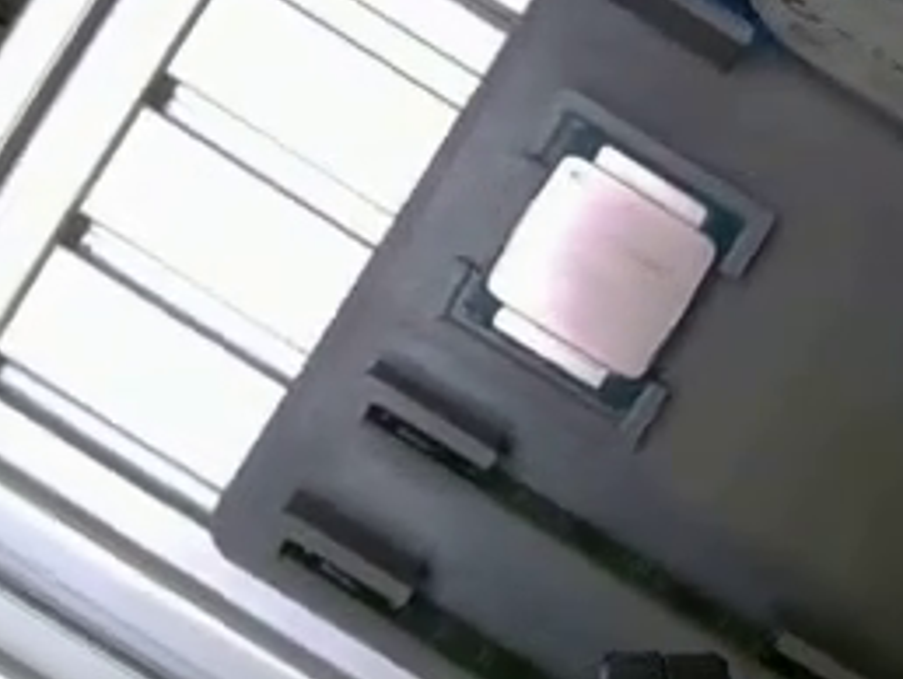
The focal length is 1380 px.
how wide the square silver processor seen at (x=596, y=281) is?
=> My estimate is 41 millimetres.
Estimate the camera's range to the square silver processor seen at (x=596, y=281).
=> I'd estimate 313 millimetres.
